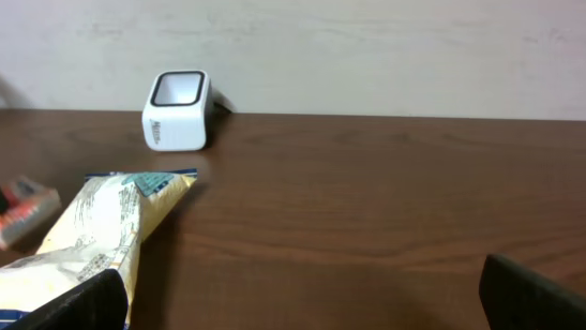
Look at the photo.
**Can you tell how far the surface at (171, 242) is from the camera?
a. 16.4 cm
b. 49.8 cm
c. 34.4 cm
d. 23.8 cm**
c

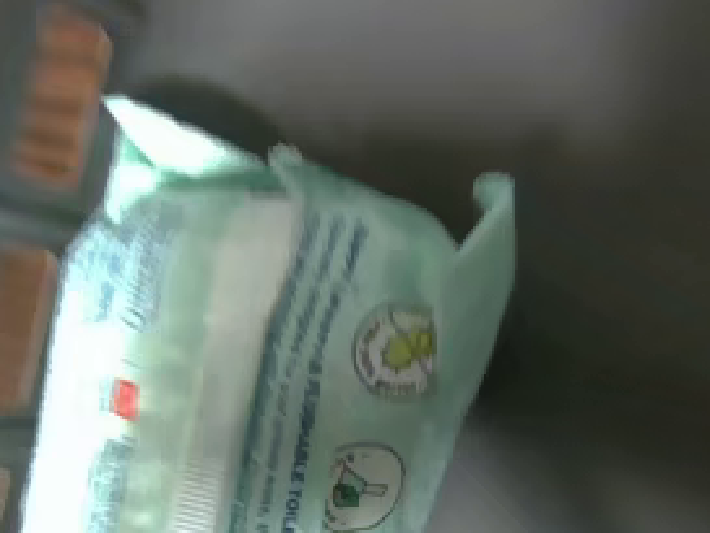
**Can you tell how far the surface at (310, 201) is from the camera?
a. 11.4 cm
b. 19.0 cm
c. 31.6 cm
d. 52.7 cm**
a

